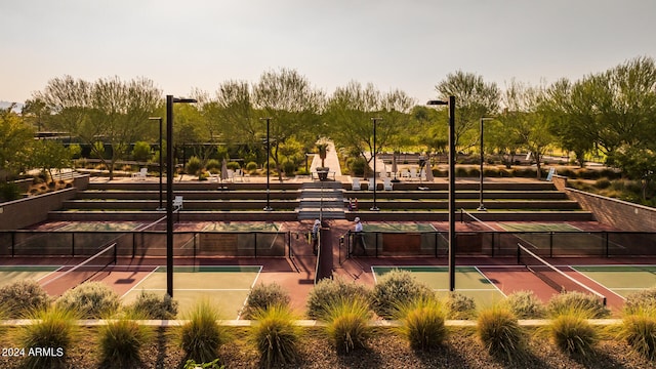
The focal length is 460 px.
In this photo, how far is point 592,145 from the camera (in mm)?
39312

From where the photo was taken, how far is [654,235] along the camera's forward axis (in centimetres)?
1991

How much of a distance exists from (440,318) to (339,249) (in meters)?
10.9

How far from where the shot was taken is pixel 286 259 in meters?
19.5

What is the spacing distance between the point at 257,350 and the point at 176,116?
1859 inches

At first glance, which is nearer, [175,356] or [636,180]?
[175,356]

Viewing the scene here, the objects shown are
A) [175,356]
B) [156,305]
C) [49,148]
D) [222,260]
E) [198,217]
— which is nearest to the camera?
[175,356]

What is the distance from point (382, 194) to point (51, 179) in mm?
25408

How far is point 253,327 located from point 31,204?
23946mm

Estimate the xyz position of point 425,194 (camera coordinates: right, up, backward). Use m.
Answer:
(6.92, -0.69, -32.81)

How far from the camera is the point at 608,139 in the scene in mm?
37250

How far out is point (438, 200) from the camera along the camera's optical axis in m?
32.0

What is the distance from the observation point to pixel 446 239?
19.8 m

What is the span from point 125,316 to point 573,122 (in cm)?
3892

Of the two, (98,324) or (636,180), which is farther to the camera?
(636,180)

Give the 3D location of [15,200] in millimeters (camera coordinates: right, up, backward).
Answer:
(-18371, -935, -27328)

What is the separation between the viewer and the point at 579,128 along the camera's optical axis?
38.2 meters

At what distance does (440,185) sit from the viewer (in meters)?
34.8

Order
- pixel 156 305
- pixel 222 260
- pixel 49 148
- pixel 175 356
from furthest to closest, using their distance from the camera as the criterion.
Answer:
pixel 49 148 → pixel 222 260 → pixel 156 305 → pixel 175 356

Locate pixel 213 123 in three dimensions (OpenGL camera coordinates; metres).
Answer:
(-11.23, 5.99, -45.62)

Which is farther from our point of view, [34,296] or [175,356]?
[34,296]

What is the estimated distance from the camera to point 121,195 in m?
32.3

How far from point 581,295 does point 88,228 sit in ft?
80.7
